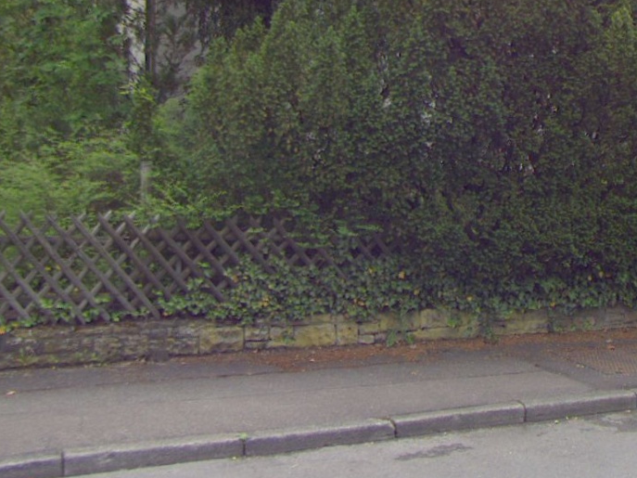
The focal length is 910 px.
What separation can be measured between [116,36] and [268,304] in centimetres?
448

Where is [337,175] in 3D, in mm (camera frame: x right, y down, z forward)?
(166, -496, 7489)

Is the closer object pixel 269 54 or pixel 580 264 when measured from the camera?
pixel 269 54

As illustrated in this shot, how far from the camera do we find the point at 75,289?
23.1 ft

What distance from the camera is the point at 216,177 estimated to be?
297 inches

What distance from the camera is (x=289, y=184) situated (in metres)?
7.50

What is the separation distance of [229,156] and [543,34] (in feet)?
9.21

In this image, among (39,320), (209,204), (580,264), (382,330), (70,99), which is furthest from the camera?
(70,99)

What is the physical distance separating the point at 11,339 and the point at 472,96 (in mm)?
3941

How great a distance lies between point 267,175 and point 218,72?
3.50 ft

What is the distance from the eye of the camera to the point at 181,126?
8951mm

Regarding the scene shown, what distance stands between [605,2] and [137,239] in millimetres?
4311

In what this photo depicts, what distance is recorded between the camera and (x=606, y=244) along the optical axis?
8570 mm

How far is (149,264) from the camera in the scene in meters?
7.24

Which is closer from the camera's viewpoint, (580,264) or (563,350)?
(563,350)

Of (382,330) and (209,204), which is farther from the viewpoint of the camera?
(382,330)

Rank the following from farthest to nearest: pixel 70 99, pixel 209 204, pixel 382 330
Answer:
pixel 70 99, pixel 382 330, pixel 209 204

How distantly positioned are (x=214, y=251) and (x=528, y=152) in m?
2.84

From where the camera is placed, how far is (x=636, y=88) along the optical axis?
7934mm

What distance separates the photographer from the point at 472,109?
7.42m

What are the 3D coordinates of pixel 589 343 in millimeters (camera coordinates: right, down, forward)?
(2398, 892, 7935)

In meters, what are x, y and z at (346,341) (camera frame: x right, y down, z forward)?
(0.24, 0.82, 7.73)

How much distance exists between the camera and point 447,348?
758 centimetres
